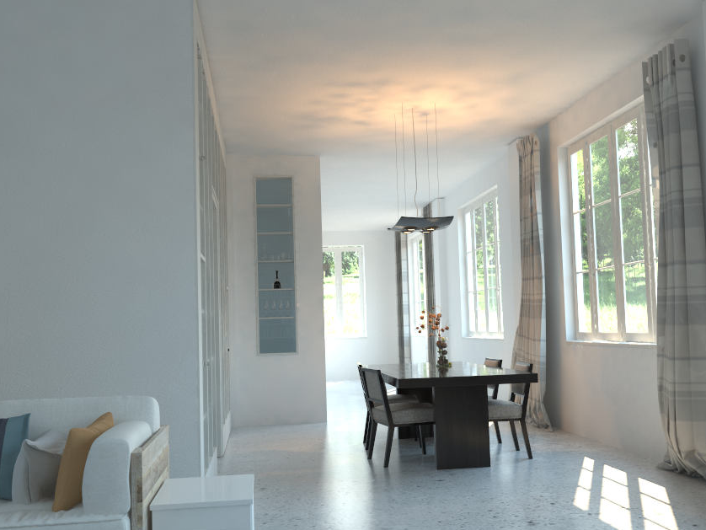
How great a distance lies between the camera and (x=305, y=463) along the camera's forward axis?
626 centimetres

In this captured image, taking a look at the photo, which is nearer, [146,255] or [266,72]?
[146,255]

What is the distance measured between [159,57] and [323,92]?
2442 mm

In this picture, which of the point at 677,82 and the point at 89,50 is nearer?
the point at 89,50

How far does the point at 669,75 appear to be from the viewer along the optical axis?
17.3 ft

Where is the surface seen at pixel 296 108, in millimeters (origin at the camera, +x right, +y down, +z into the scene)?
(-543, -1497, 7177)

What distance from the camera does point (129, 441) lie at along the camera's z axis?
2691 millimetres

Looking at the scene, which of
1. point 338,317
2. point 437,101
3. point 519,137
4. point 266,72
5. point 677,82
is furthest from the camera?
point 338,317

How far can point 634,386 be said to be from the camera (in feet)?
20.3

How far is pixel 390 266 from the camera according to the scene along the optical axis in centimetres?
1648

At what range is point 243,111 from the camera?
7238mm

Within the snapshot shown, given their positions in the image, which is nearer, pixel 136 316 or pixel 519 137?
pixel 136 316

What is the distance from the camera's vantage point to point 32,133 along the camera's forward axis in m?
4.33

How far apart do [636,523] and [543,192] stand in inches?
182

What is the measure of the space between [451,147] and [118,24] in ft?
16.9

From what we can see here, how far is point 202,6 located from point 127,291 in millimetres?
1940

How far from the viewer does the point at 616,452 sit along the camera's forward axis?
6.29m

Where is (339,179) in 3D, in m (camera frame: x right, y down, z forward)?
(-0.20, -1.21, 10.70)

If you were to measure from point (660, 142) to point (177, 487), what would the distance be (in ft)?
13.7

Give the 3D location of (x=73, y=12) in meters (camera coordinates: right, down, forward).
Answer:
(-1.63, -1.48, 4.42)

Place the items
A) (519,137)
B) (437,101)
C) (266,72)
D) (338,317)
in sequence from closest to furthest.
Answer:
1. (266,72)
2. (437,101)
3. (519,137)
4. (338,317)

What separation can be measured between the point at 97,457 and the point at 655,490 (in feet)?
12.2

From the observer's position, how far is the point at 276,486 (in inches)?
211
